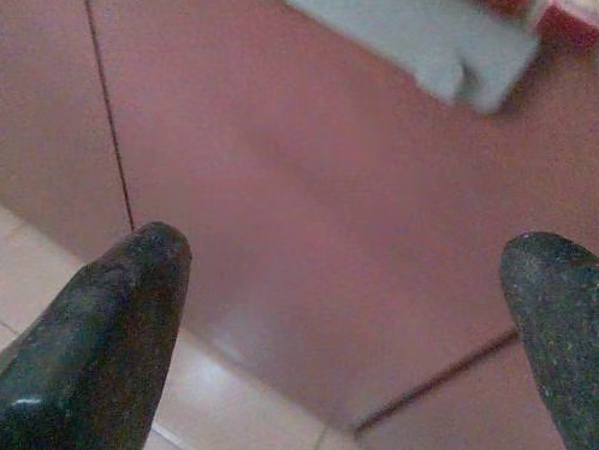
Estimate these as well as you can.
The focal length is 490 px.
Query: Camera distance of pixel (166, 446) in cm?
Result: Estimated at 68.1 cm.
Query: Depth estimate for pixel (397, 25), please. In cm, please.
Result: Its depth is about 17.8 cm.
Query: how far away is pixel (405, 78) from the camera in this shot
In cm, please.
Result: It's roughly 20.9 cm from the lens.
